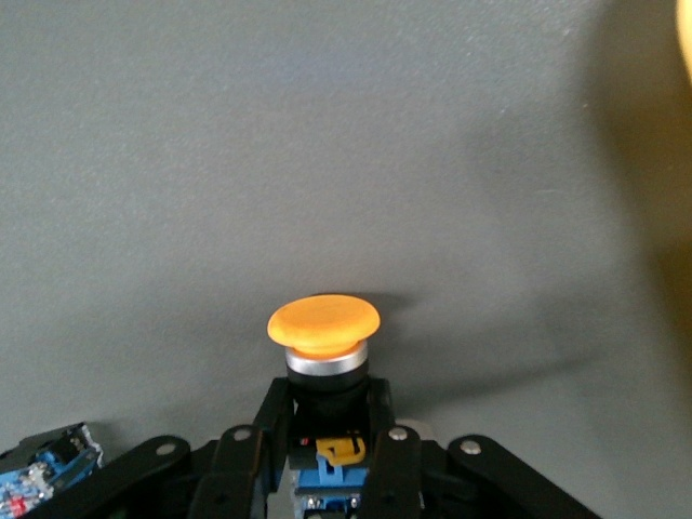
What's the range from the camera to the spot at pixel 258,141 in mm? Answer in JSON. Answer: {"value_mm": 149}
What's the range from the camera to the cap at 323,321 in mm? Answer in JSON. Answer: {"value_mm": 143}
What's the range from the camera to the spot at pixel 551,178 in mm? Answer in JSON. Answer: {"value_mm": 146}
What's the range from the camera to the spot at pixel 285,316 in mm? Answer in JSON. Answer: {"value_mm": 148}
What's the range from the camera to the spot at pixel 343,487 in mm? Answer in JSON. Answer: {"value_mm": 141}
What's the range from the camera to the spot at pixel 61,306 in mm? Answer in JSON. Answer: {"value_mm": 168}
